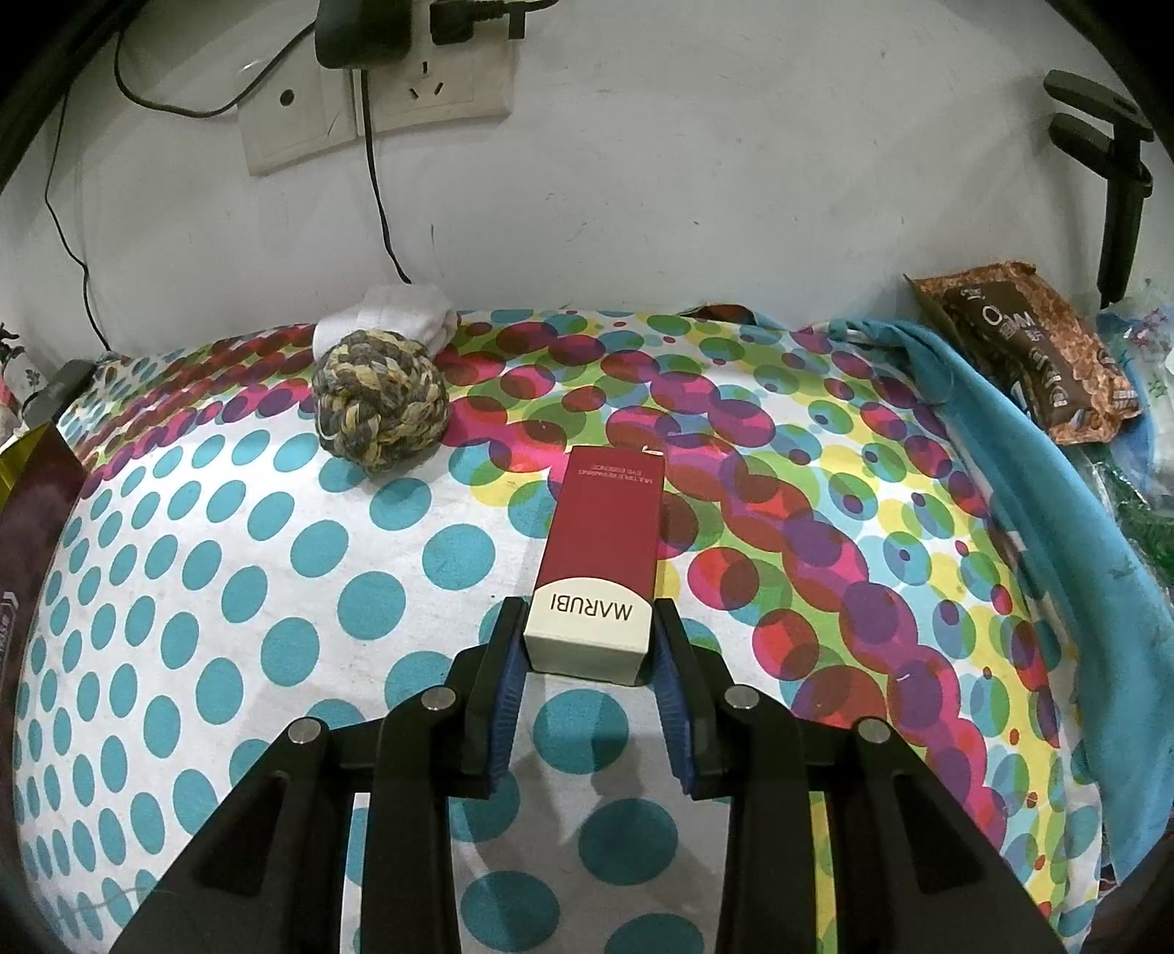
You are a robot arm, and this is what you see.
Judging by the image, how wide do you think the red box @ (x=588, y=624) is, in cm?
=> 2.7 cm
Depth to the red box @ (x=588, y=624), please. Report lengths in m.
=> 0.098 m
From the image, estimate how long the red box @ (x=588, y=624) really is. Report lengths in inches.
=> 2.5 in
